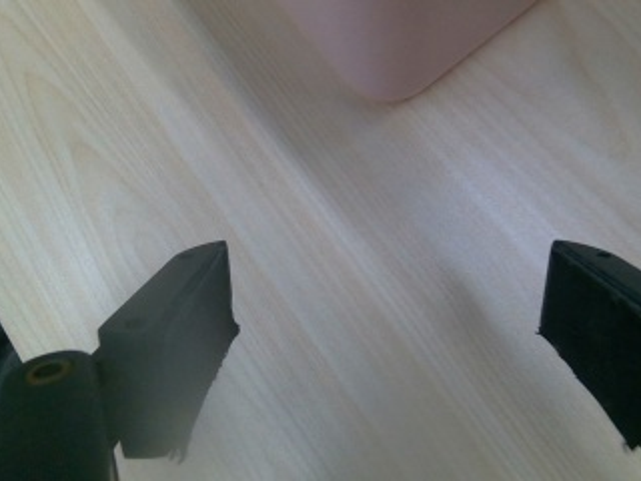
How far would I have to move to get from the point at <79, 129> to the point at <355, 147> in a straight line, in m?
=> approx 0.123 metres
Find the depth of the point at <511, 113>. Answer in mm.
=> Maybe 158 millimetres.
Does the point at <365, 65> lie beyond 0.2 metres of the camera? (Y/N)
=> N.
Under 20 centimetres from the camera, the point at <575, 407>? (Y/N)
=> Y.
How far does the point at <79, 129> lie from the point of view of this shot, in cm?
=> 19.7 centimetres, roughly.
